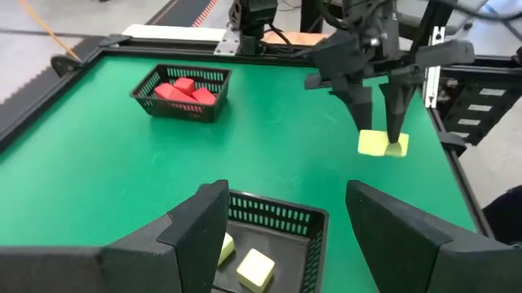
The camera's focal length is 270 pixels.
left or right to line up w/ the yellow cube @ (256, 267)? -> Left
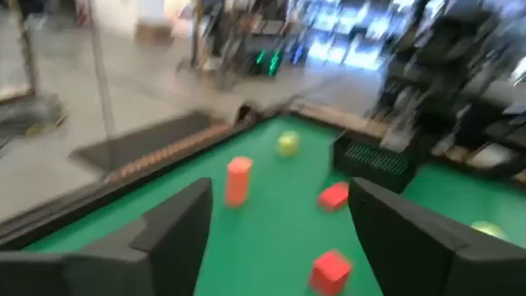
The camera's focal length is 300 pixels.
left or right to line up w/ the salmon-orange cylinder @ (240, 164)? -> Left
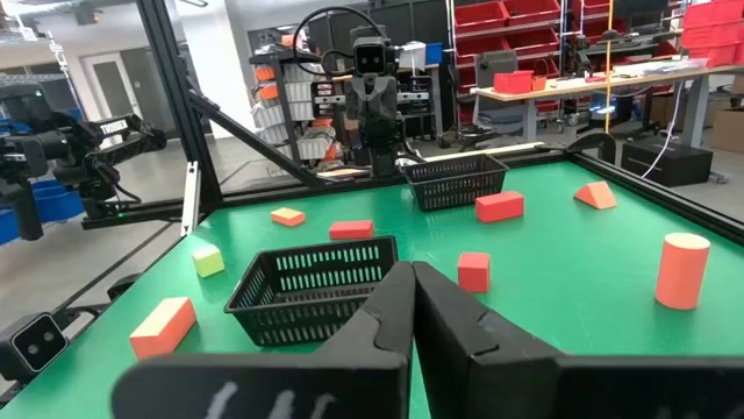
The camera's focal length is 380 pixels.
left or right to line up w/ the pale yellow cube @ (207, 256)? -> Left
